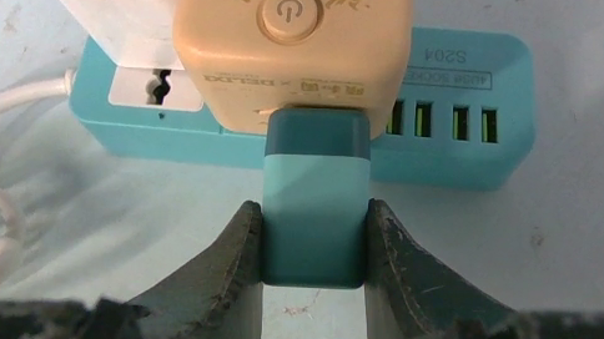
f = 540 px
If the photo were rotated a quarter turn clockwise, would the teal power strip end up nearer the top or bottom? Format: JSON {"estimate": "bottom"}
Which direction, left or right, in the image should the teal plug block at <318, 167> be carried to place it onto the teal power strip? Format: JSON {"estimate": "right"}
